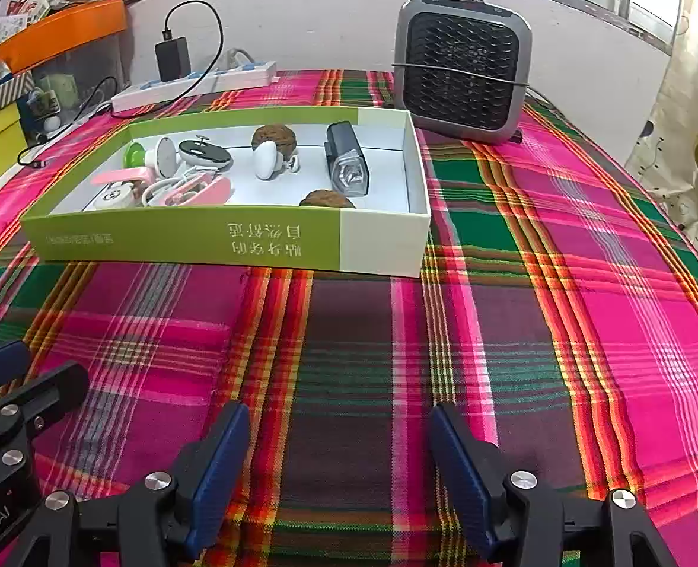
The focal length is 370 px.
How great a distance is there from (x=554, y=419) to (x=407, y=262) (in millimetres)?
93

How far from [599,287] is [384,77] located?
1.490ft

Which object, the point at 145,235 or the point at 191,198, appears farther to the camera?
the point at 191,198

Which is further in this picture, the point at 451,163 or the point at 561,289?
the point at 451,163

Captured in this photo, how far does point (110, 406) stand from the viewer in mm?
117

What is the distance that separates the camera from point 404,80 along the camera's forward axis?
28.1cm

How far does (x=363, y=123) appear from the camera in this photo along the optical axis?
257 mm

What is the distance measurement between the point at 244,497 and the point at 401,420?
6.0 centimetres

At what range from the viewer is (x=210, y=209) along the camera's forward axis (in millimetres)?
152

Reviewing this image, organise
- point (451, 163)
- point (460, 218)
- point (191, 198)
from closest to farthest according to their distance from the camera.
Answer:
point (191, 198), point (460, 218), point (451, 163)

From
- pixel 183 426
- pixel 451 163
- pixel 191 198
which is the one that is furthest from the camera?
pixel 451 163

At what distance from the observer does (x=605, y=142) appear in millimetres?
550

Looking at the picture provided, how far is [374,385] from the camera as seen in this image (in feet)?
0.429

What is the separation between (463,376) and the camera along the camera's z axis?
5.26 inches

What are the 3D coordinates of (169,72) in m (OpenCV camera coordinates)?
(-0.258, -0.319, 0.427)

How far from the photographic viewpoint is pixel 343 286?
0.547 feet

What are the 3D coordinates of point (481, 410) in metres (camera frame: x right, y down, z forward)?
(0.050, 0.046, 0.123)

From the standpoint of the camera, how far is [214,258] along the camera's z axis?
17.1 centimetres

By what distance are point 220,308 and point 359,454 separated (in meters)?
0.088

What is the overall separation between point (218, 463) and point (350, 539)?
0.048m

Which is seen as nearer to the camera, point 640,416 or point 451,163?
point 640,416

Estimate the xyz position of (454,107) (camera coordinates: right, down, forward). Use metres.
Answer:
(0.090, -0.152, 0.279)

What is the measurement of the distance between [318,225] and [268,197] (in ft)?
0.254
